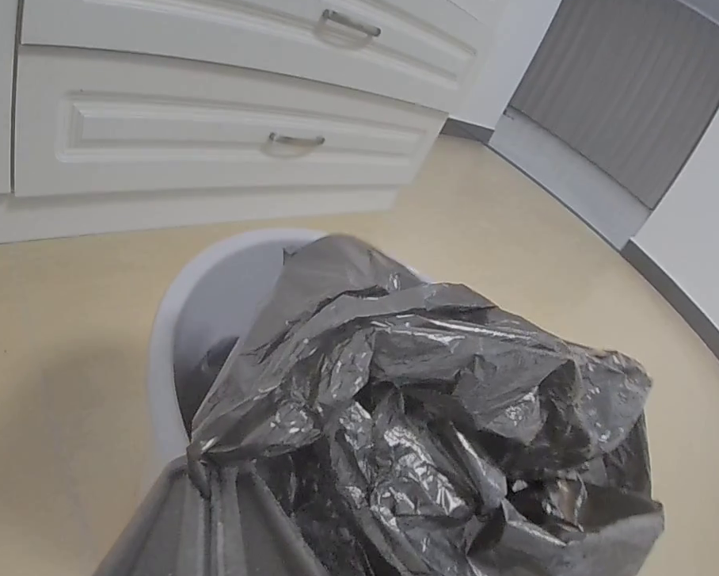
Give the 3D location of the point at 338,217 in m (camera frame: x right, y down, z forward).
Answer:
(-0.040, -0.144, 0.850)

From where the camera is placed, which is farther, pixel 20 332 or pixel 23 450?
pixel 20 332

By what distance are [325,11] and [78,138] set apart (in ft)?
1.122

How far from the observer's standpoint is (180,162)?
48.4cm

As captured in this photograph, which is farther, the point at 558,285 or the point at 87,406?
the point at 558,285

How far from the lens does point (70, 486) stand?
0.883 feet

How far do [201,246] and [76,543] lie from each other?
434mm

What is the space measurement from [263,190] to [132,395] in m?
0.400

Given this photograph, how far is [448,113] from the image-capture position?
32.46 inches

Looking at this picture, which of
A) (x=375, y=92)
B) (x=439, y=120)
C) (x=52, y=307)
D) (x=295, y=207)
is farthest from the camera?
(x=439, y=120)

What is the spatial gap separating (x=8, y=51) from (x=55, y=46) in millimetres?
47

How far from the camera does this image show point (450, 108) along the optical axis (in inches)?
32.02

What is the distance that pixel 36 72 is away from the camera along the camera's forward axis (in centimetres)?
27.2

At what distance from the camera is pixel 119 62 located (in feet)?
1.084

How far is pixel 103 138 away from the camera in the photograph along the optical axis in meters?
0.379

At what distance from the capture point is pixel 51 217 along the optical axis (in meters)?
0.404

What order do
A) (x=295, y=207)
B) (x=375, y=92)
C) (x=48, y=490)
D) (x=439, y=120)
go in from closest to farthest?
(x=48, y=490) → (x=375, y=92) → (x=295, y=207) → (x=439, y=120)

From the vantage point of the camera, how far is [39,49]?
260 millimetres

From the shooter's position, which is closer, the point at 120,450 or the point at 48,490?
the point at 48,490

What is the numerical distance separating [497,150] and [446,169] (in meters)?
1.146

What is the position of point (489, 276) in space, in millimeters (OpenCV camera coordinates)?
(311, -25, 1012)

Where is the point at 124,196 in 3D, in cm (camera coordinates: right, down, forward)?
(-29.9, -11.9, 46.3)

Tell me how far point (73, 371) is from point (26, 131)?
26.2 centimetres
